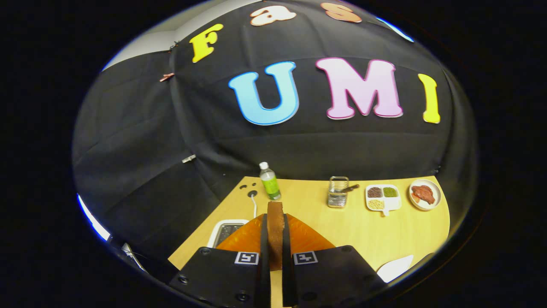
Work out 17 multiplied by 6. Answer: 17 multiplied by 6 is 102.
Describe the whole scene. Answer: A dark gripper reaches over a light wooden table holding a bottle with a green label, a clear container, a divided white tray of small foods or grains, and a round dish with something reddish-brown in it. Behind the table hangs a black curtain decorated with large colorful letters. The view is a round fisheye image with black corners.
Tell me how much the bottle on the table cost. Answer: The photo can't tell that.
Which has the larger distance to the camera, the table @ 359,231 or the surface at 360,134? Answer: the surface at 360,134
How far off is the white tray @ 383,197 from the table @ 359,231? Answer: 189 mm
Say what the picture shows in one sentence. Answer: A fisheye view shows a gripper over a wooden table with a bottle and several containers, in front of a black curtain with colorful letters.
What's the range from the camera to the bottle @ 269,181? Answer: 558 mm
